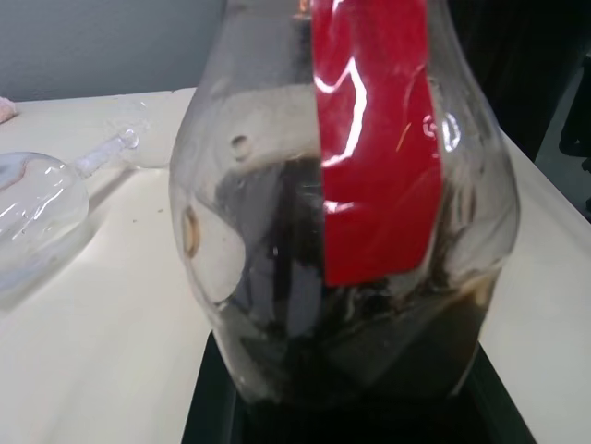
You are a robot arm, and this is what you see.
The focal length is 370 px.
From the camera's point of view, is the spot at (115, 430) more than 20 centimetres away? No
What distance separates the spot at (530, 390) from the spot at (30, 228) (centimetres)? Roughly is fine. Looks like 27 centimetres.
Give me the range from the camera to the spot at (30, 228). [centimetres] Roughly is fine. Close to 22 centimetres.
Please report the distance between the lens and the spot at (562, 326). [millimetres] 172 millimetres or so.
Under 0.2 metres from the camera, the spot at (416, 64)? Yes
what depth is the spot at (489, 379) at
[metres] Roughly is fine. The camera is 0.07 metres from the spot at (489, 379).
